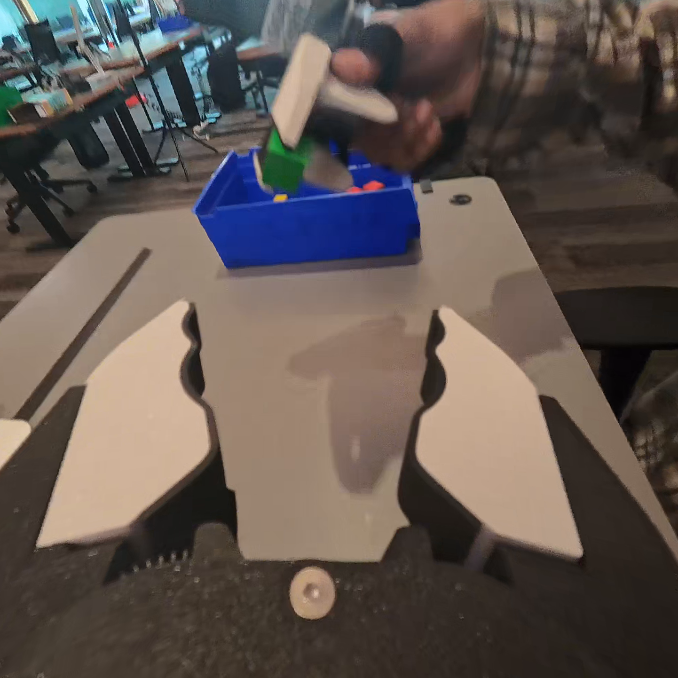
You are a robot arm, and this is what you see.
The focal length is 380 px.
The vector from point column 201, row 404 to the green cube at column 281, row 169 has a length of fourteen centimetres.
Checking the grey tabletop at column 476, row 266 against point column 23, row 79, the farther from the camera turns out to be point column 23, row 79.
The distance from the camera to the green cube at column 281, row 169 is eighteen centimetres.
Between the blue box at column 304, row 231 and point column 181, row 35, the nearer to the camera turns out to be the blue box at column 304, row 231.
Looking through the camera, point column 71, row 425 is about seven centimetres away.
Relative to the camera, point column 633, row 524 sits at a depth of seven centimetres.
